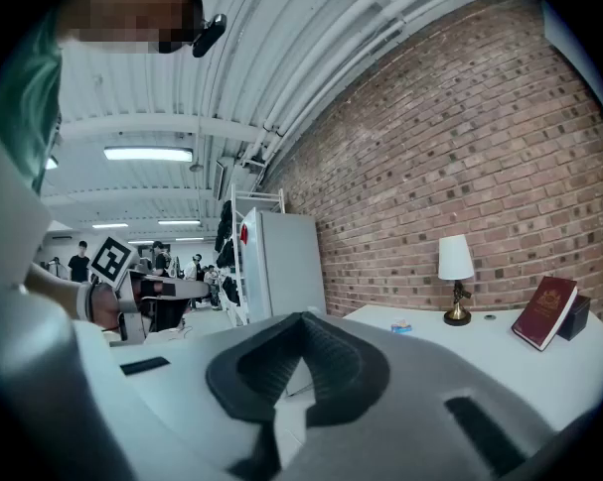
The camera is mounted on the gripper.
Operator: Is the camera more than 0.8 meters away from the spot at (338,284)?
Robot: yes
Operator: What's the length of the vector from the spot at (320,277) to the spot at (379,111)?
Robot: 1.34 meters
Operator: For this image, determine the depth of the spot at (362,288).
Robot: 1.01 meters
